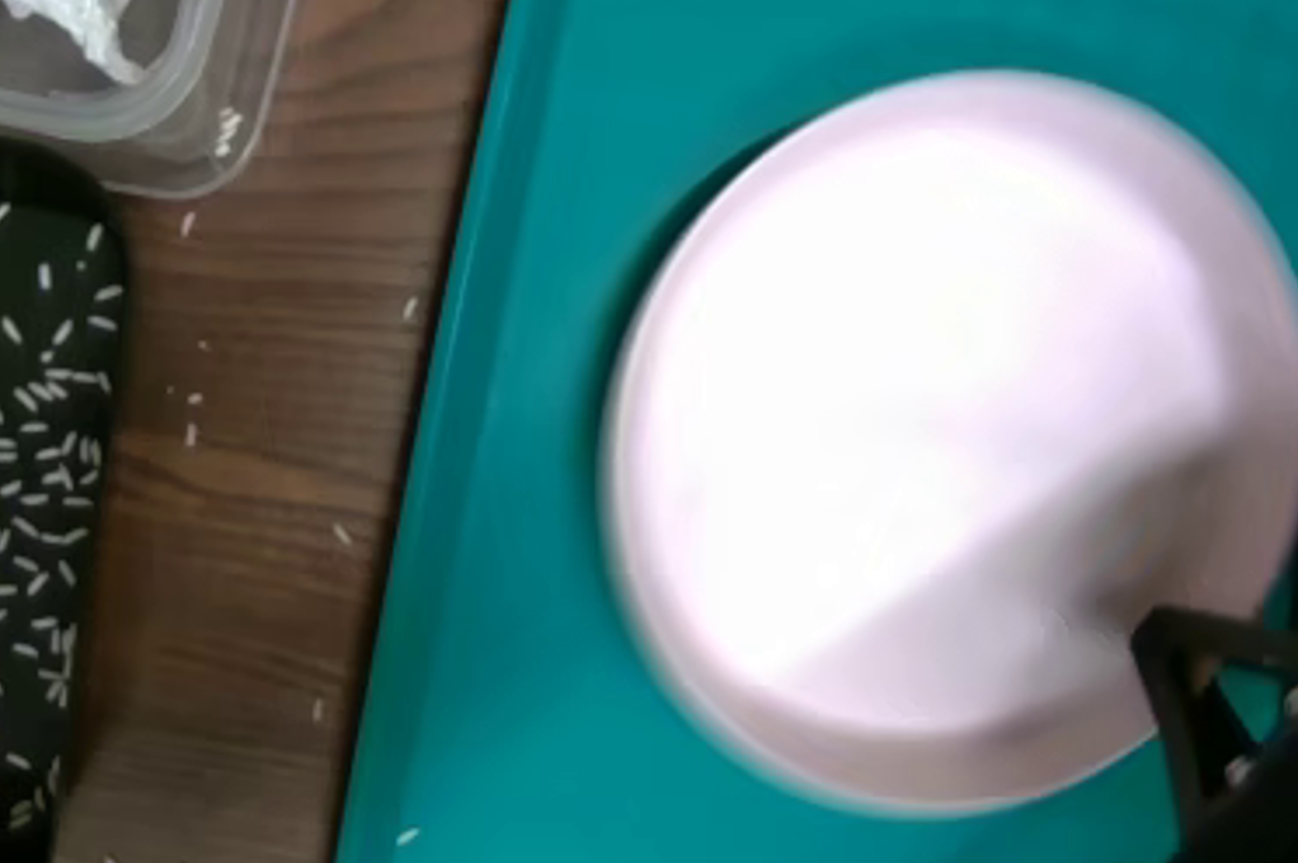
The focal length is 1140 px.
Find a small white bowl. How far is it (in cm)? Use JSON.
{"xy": [965, 398], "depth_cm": 30.1}
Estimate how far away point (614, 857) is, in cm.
31.6
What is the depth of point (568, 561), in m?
0.30
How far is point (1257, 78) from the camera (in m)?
0.30
